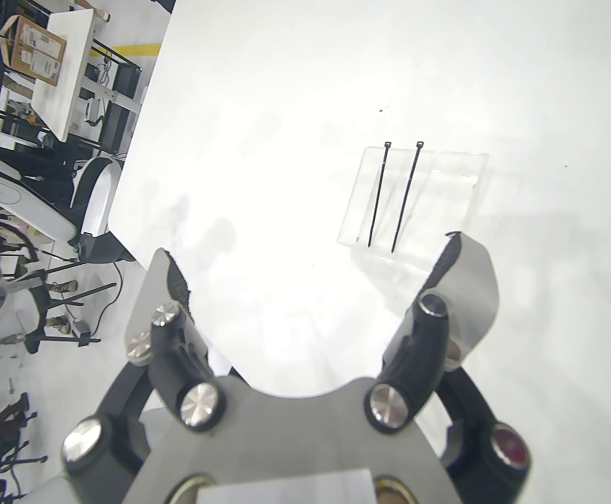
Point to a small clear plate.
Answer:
[450, 180]

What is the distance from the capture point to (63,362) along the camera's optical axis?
6.835 feet

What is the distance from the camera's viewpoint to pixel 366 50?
0.248 meters

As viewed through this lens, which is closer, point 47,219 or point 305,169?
point 305,169

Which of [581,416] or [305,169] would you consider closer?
[581,416]

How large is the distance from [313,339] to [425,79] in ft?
0.965

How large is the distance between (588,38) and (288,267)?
1.062 ft

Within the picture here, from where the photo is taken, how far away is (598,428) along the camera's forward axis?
5.98 inches

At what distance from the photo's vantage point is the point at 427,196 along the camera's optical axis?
0.708 feet

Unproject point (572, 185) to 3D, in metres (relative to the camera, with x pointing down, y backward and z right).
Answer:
(-0.048, -0.162, 0.193)

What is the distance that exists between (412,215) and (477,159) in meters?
0.070

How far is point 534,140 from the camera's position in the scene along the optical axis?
0.173 meters

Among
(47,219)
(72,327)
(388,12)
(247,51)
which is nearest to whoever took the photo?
(388,12)

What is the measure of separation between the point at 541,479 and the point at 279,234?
0.983 ft

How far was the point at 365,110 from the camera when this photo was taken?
0.820 ft

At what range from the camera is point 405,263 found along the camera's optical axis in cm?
22.6

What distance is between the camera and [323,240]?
27.9cm

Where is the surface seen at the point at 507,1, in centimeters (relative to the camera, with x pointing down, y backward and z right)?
(-21.0, -17.7, 16.9)
